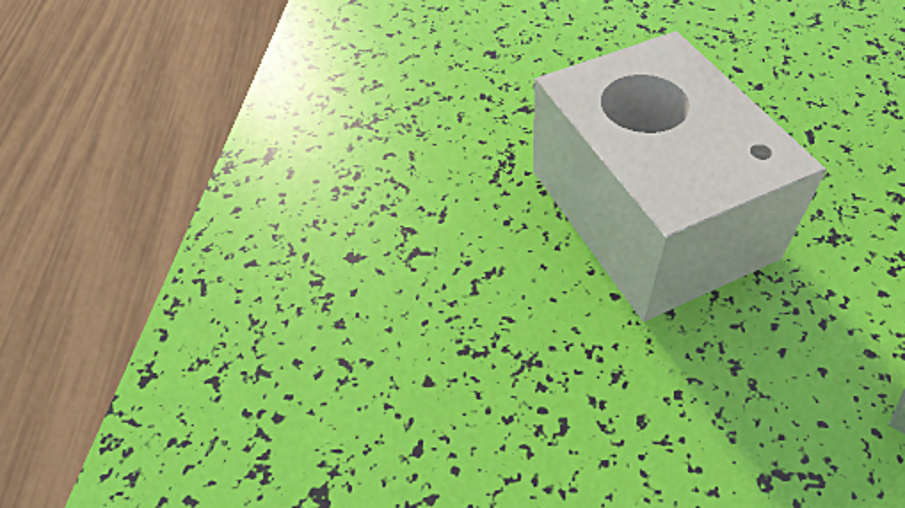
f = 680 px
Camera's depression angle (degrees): 51
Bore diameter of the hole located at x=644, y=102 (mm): 34
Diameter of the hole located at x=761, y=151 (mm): 8
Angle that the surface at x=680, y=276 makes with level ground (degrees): 90
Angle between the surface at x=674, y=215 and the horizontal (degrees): 0
